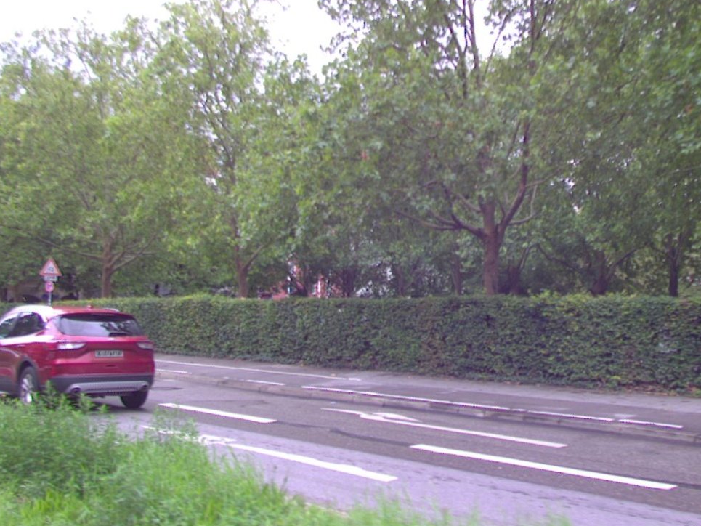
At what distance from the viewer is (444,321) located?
16488mm

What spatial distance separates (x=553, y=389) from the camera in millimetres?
14290

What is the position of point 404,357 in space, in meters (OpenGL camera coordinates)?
(1.32, -2.22, -17.36)

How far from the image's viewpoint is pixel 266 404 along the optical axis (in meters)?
13.6

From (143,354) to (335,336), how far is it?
865 cm

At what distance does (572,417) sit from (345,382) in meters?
6.63

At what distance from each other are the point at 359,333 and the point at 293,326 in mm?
2735

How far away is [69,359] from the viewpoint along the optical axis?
414 inches

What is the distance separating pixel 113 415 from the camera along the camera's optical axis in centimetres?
1172

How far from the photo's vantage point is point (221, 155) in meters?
30.4

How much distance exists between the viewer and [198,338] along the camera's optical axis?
24138 mm

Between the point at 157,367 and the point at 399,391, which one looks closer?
the point at 157,367

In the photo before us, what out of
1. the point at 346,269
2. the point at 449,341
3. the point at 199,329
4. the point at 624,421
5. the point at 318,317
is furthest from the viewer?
the point at 346,269

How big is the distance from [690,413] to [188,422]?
25.1 feet

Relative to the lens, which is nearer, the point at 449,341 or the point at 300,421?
the point at 300,421

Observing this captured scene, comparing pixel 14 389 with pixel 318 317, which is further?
pixel 318 317

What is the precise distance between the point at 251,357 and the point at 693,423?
14.6 metres

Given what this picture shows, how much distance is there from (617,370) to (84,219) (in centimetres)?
3015

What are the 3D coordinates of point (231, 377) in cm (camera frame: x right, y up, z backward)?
(-292, -278, -1830)

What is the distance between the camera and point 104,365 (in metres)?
10.6

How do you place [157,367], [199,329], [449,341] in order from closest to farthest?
[157,367], [449,341], [199,329]

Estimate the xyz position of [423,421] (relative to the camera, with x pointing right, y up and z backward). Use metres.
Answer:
(1.16, -2.42, -11.24)

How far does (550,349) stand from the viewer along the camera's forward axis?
14516mm
